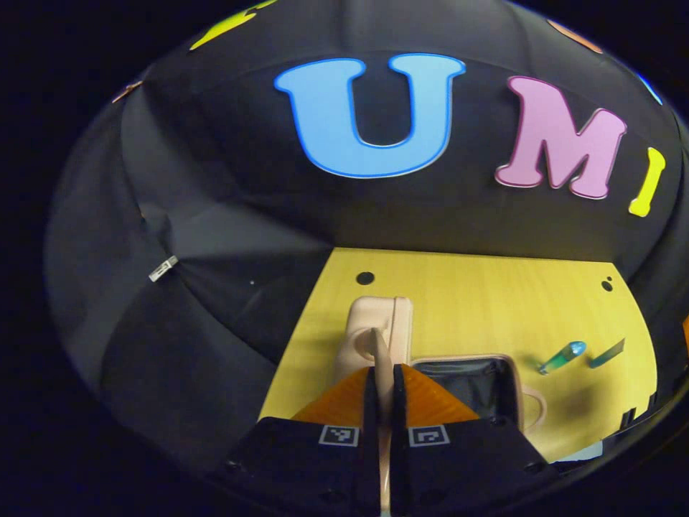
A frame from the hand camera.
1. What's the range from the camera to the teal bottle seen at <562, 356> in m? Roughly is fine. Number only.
0.27
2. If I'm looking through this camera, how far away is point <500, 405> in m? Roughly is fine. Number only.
0.27
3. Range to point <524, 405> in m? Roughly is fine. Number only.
0.28
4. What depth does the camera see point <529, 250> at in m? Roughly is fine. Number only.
0.56
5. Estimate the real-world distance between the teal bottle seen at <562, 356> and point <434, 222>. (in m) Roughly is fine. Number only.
0.49
